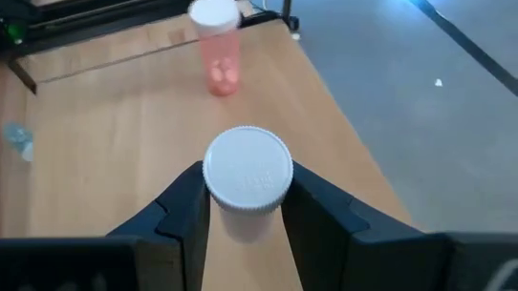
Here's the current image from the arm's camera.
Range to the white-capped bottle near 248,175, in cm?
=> 8.7 centimeters
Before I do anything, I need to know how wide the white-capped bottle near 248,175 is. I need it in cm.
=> 2.5 centimeters
